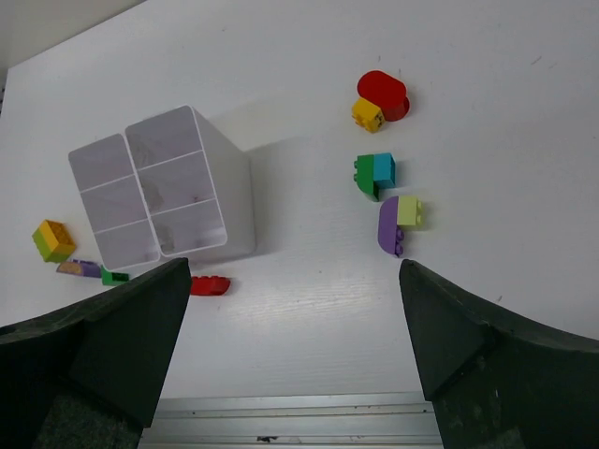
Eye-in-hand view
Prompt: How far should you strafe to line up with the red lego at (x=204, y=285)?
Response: left 0.124 m

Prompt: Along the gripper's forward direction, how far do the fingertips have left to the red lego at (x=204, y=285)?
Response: 0.152 m

